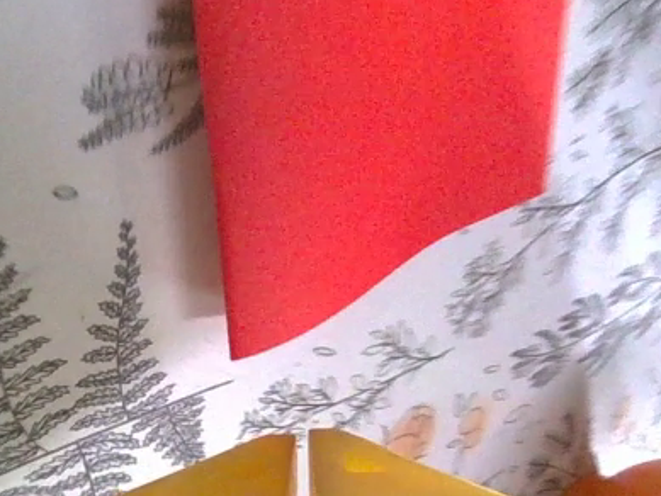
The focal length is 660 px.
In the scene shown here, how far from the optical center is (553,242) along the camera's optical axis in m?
0.176

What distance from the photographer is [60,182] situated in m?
0.084

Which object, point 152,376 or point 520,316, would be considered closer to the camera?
point 152,376

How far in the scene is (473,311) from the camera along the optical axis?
0.161m

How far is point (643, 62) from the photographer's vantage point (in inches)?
6.94

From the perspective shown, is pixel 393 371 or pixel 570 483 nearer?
pixel 393 371

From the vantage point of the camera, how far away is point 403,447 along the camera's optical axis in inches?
6.31

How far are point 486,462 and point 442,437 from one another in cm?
3.0

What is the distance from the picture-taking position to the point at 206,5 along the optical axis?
89mm

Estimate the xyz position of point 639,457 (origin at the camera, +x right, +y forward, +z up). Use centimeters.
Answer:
(12.8, 28.4, -8.7)

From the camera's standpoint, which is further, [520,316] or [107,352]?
[520,316]

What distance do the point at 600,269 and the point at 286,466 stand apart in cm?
14.7

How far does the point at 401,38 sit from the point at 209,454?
0.081m

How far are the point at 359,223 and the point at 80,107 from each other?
5.6cm

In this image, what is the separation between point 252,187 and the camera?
0.339 feet

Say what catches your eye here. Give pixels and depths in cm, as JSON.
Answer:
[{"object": "paper", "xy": [371, 51], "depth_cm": 11.0}]

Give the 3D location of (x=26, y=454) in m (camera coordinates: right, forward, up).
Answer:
(-0.044, 0.094, -0.030)

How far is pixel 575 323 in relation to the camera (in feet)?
0.657
